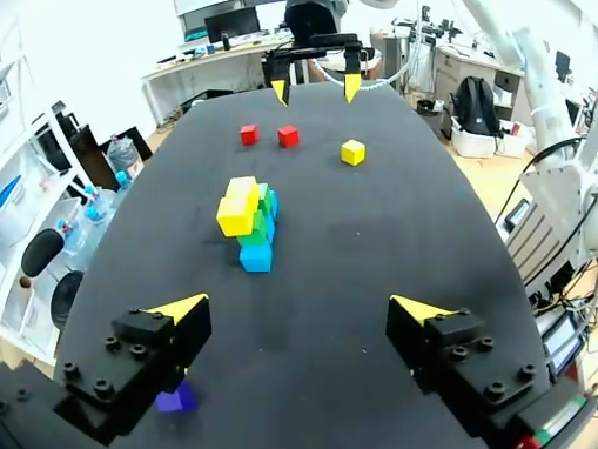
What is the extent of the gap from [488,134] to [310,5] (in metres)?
1.897

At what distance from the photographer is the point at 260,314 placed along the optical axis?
262 mm

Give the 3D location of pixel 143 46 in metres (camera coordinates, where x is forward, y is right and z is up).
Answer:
(1.882, -1.816, 2.029)

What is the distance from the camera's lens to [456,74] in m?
1.348

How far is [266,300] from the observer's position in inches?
10.77

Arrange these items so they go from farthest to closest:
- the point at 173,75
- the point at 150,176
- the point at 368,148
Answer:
the point at 173,75
the point at 150,176
the point at 368,148

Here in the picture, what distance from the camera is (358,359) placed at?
0.217 metres

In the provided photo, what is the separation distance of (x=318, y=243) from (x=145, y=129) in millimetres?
2941

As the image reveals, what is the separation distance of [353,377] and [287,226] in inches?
8.44

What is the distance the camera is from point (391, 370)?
0.665 ft

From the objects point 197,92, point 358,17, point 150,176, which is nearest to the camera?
point 150,176

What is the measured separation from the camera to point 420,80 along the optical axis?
7.085 feet

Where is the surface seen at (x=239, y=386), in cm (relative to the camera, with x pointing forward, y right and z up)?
(20.8, -6.0, -16.6)

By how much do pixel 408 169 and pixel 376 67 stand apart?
215.3cm

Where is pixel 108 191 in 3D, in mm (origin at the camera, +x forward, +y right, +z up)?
(1161, -1150, 181)

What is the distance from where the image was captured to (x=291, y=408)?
19.0cm

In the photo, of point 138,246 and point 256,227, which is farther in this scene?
point 138,246

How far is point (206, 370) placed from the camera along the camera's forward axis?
8.65 inches

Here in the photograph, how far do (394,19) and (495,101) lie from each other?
1.291 metres

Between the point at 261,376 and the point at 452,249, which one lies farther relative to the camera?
the point at 452,249

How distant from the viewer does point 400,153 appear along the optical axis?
0.428m

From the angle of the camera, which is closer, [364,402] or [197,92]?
[364,402]

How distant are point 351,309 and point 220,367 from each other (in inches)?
6.12
